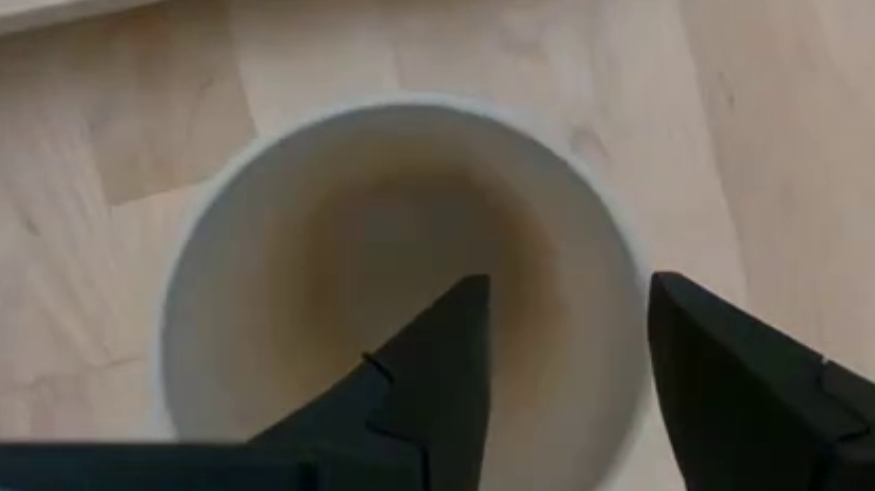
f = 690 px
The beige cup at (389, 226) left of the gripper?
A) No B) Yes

B

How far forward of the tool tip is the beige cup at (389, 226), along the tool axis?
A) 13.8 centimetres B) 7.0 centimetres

B

